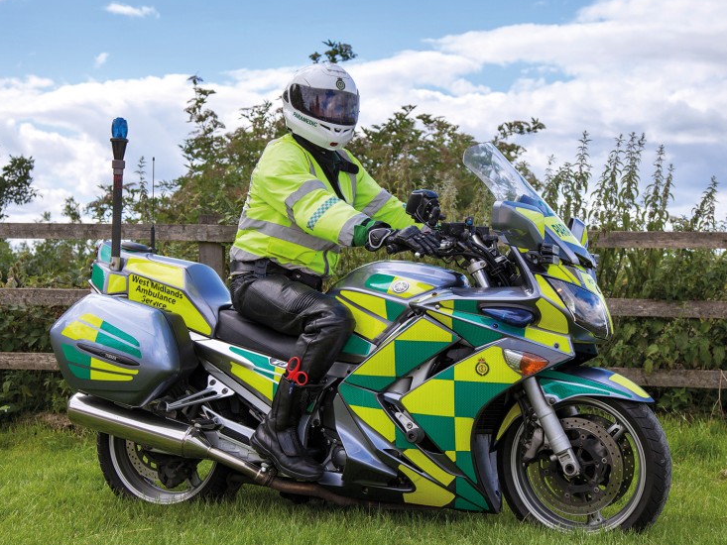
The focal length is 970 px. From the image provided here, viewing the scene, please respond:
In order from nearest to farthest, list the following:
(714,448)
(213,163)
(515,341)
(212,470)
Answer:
(515,341), (212,470), (714,448), (213,163)

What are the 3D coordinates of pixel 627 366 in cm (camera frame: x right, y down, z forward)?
(204, 73, 744)

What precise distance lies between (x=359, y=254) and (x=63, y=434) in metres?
2.63

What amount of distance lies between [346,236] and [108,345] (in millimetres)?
1495

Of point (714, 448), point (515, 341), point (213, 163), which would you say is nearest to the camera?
point (515, 341)

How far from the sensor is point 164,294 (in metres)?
5.07

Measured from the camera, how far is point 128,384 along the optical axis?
195 inches

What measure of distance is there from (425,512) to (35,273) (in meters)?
4.78

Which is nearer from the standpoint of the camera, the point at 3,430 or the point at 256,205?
the point at 256,205

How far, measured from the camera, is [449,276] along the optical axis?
15.0 ft

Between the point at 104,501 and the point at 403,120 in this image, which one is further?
the point at 403,120

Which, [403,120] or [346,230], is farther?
[403,120]

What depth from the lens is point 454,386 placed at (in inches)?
172

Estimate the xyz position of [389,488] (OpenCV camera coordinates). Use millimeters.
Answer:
(121, 1011, 4539)

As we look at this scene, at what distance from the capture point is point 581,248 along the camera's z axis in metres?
4.45

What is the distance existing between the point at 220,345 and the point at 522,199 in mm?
1693

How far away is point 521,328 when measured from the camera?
432cm

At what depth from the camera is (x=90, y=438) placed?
7391 mm

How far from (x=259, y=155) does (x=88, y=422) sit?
224 inches

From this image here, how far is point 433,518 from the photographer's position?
4.79 m

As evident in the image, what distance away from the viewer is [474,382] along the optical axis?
4343mm

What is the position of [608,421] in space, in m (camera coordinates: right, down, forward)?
(1.10, 0.67, 4.31)

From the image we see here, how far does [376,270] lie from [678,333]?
3.55 m
